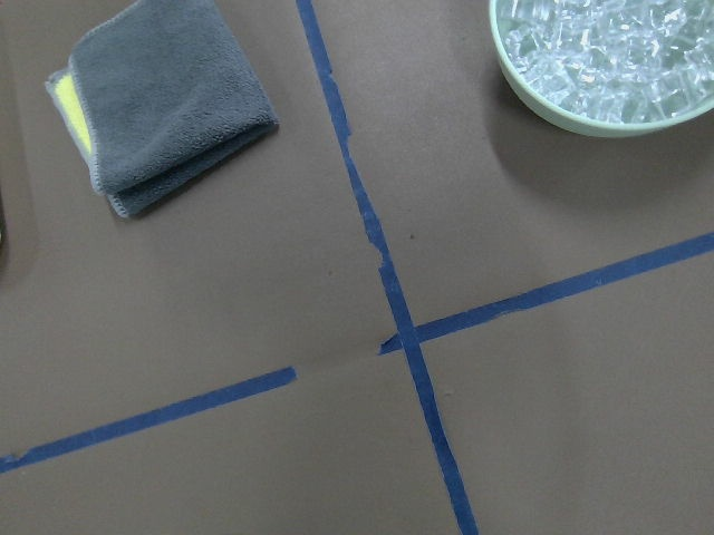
The camera is separated from the spot at <339, 490> by 0.302 m.
Along the camera's viewing axis, the spot at <443, 483> is 0.294 m out.
The camera is separated from the spot at <145, 365> by 0.329 m.
Of the spot at <690, 410> and the spot at <80, 349>, the camera is farther from the spot at <80, 349>.
